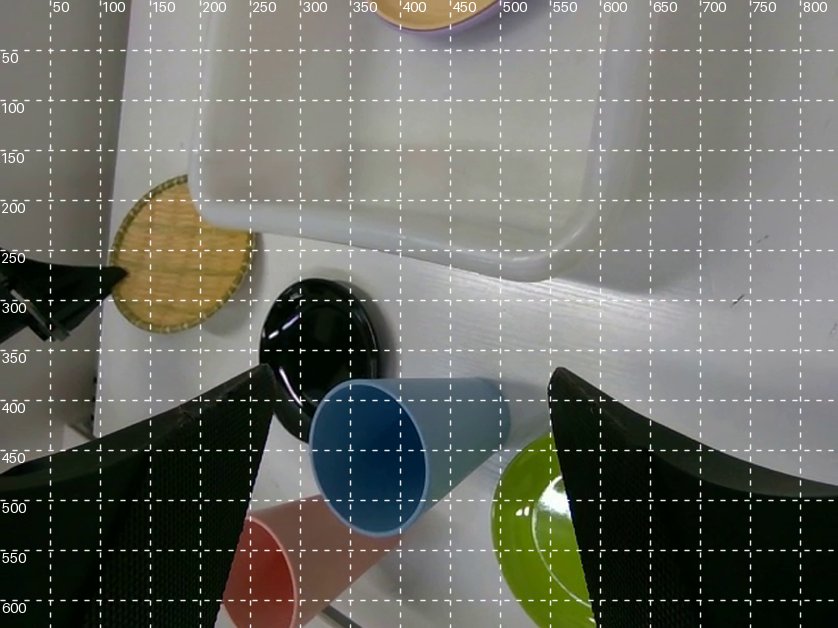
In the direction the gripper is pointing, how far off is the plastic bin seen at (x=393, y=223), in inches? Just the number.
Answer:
5.2
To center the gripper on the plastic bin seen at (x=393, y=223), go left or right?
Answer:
left
